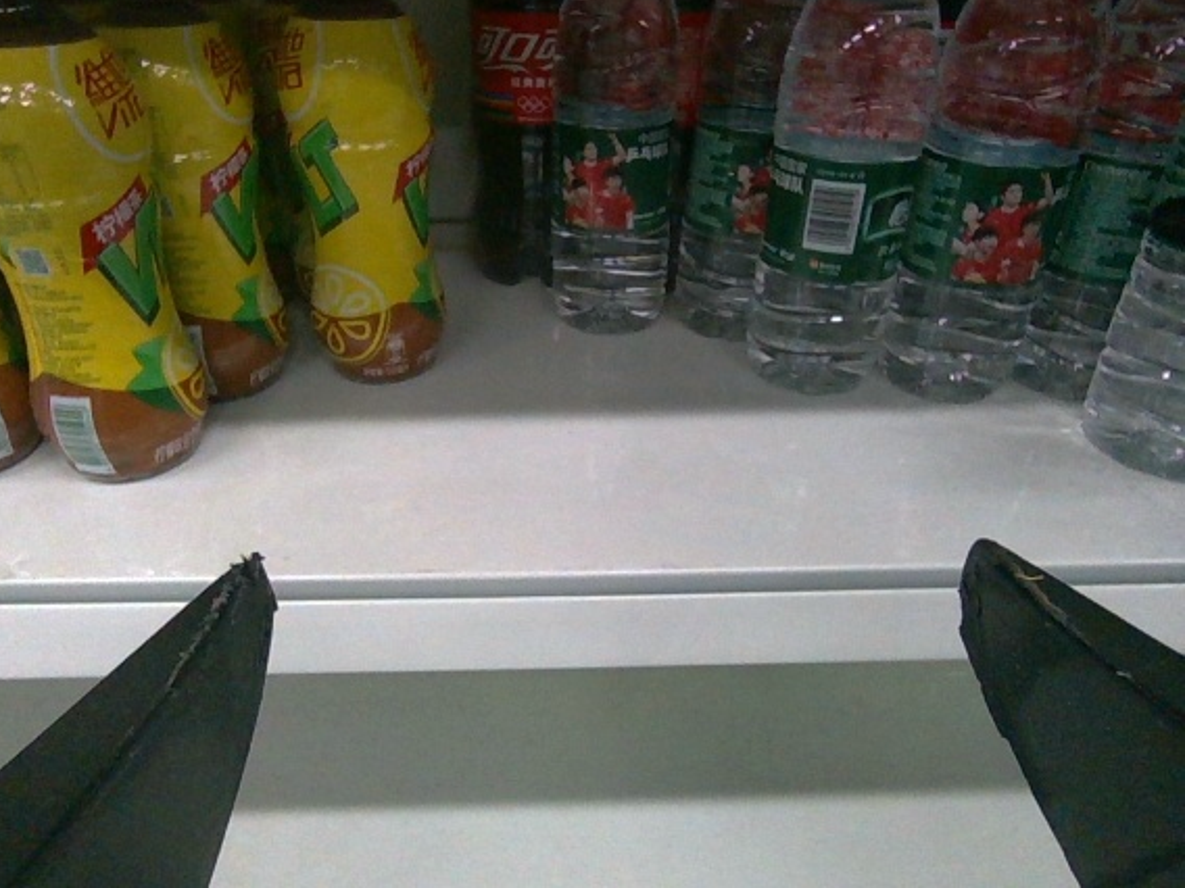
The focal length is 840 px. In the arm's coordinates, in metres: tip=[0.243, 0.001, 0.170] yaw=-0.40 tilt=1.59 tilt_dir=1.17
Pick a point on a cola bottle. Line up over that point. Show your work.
Cola bottle: at (518, 76)
Spot straight below the gripper: below the picture
Offset right in the picture: about -0.014 m
Offset up in the picture: about 0.411 m
Picture right, in the arm's axes = (cos(yaw), sin(yaw)) = (cos(-0.40), sin(-0.40)) = (0.921, -0.389)
Picture up, in the arm's axes = (-sin(yaw), cos(yaw)) = (0.389, 0.921)
Move = offset right * picture right + offset up * picture up = -0.014 * (0.921, -0.389) + 0.411 * (0.389, 0.921) = (0.147, 0.384) m
Target = tip + move = (0.243, 0.001) + (0.147, 0.384) = (0.390, 0.385) m
Distance to move = sqrt(0.147^2 + 0.384^2) = 0.411 m
Lined up to begin with (within 0.02 m)? 0.411 >= 0.02, so no
